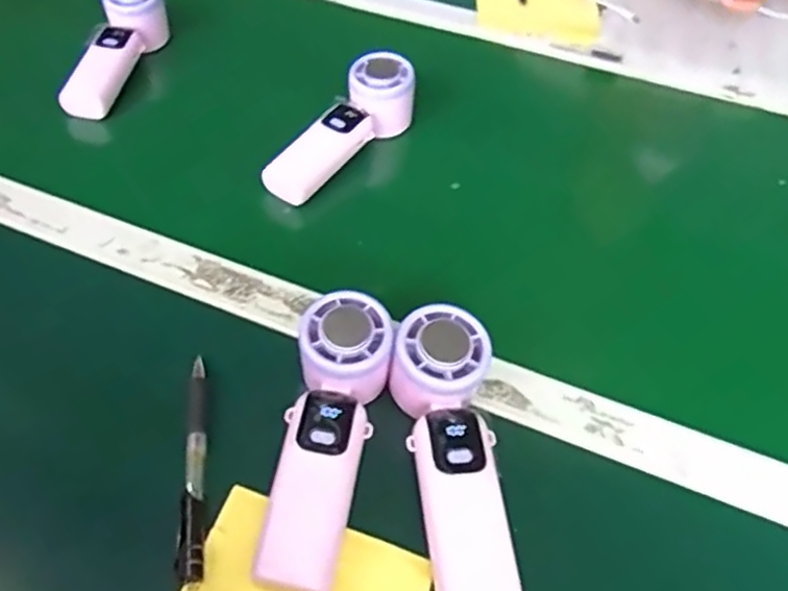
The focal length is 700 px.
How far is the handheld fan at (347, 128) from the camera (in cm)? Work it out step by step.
Endpoints: (409, 61), (288, 205)
Real size ≈ 16.2 cm
Apparent size = √((409 − 288)² + (205 − 61)²) = 188 px
Depth = focal length × real size ÷ apparent size = 700 × 16.2 ÷ 188 = 60.3 cm
